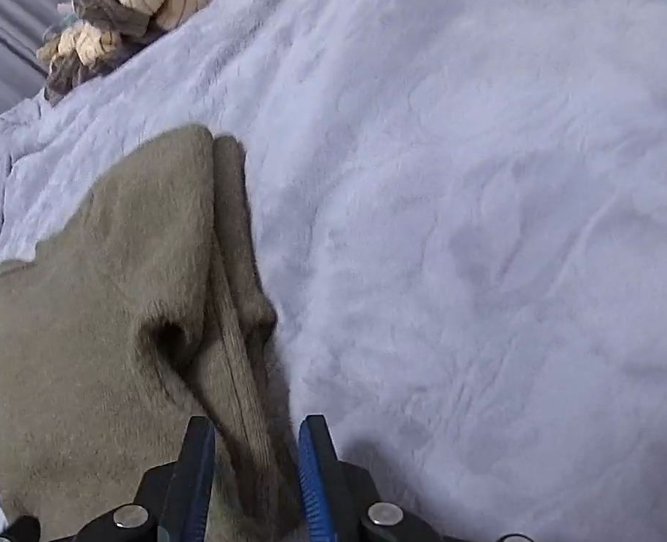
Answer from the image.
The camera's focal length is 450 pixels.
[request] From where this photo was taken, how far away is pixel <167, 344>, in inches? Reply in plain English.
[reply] 6.5 inches from the camera.
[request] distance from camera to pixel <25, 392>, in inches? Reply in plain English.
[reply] Close to 8.1 inches.
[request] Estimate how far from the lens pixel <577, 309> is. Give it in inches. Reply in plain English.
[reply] Looks like 4.3 inches.
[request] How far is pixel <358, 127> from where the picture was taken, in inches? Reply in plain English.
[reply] Depth: 7.7 inches.
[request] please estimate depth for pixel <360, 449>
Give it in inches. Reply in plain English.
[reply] Depth: 5.1 inches.
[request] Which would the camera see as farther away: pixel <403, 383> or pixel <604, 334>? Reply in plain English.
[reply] Pixel <403, 383> is more distant.
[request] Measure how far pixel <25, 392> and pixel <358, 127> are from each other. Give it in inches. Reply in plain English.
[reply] My estimate is 9.1 inches.
